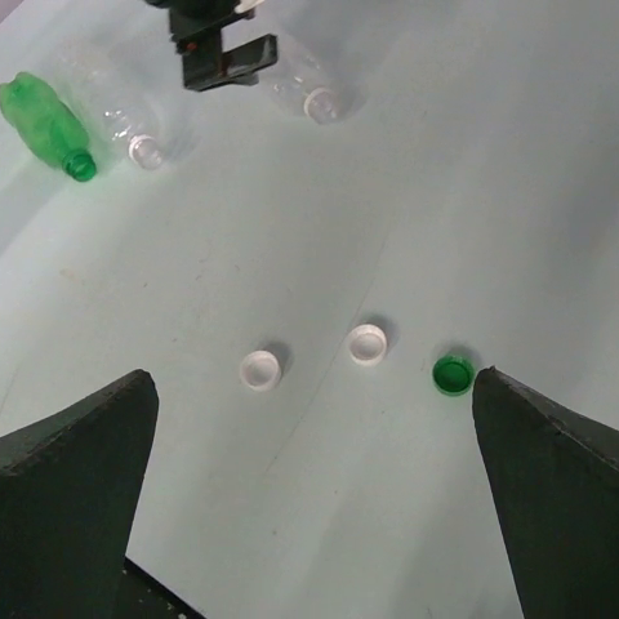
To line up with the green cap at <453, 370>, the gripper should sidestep right.
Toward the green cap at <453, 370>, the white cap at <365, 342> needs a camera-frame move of 6 cm to the right, 2 cm down and 2 cm back.
